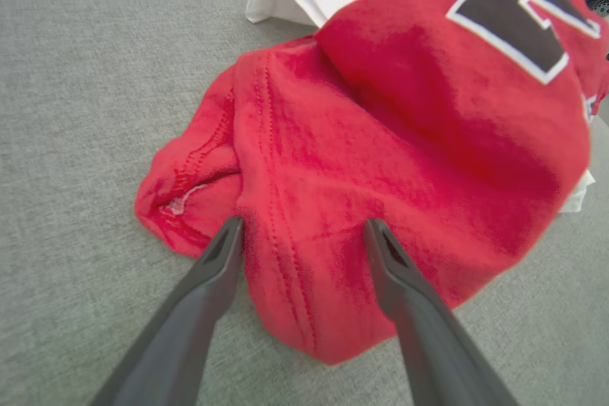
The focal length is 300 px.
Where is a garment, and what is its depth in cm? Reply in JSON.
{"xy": [386, 120], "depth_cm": 12.9}
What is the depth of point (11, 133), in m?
0.109
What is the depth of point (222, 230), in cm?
9.4
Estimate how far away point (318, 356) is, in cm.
10.2
